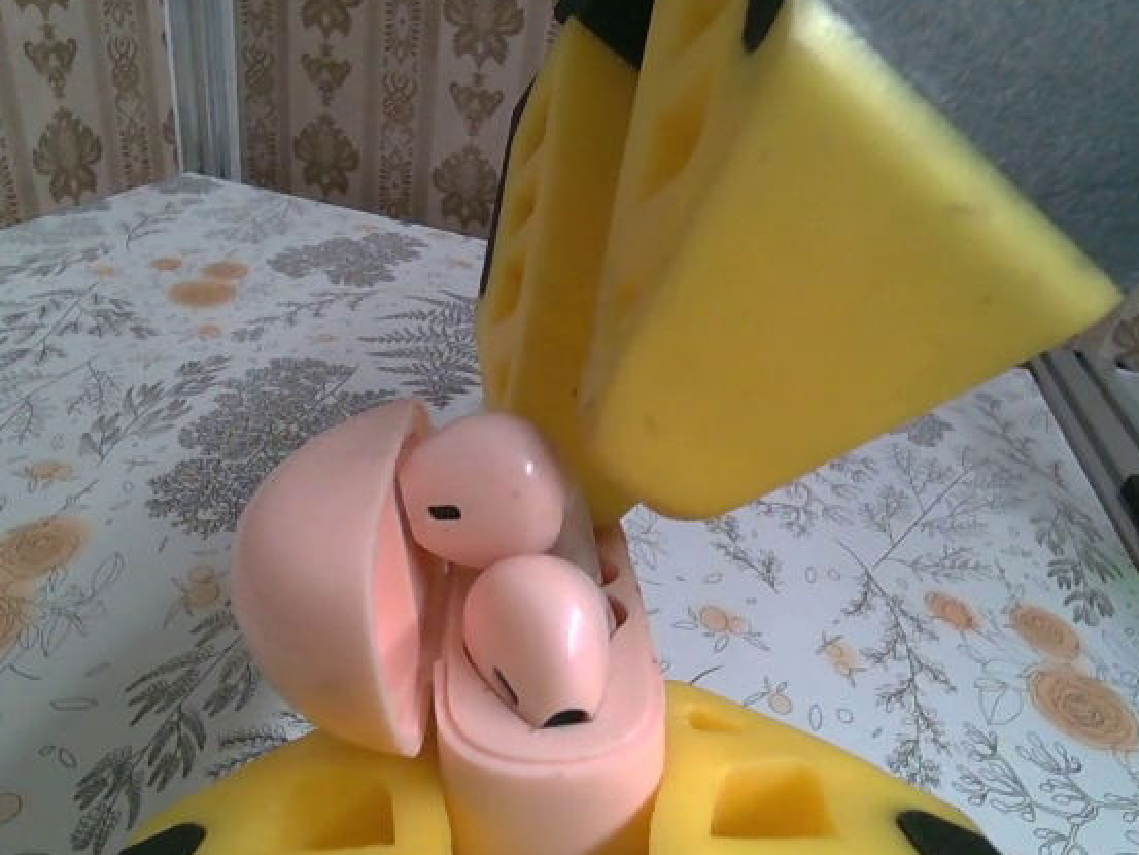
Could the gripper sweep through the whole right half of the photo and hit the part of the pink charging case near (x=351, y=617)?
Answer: no
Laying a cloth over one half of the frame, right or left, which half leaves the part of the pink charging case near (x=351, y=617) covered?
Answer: left
